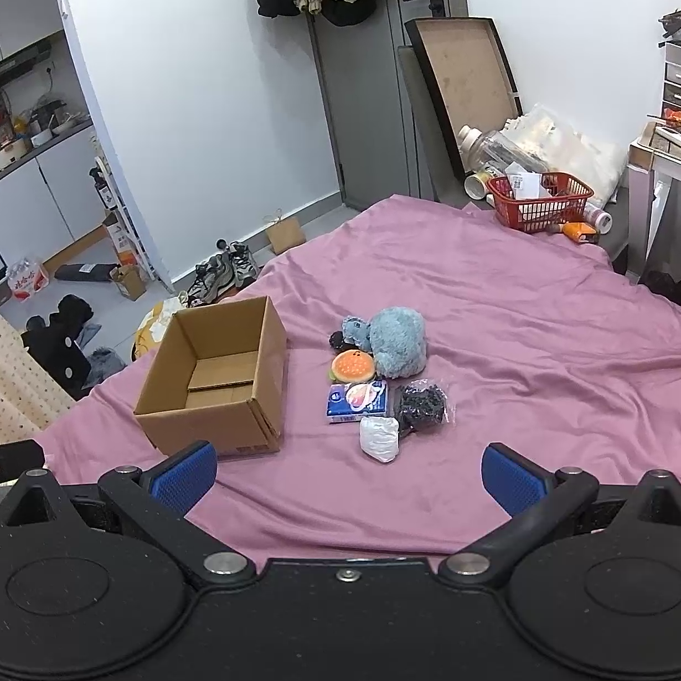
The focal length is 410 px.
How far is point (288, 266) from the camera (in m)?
0.75
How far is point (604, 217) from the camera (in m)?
0.69
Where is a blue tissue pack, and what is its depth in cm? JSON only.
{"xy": [350, 403], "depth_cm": 48.7}
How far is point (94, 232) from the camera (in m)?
2.19
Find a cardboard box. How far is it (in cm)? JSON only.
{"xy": [214, 383], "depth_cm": 57.0}
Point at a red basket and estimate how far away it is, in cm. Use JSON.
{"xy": [528, 216], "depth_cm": 71.8}
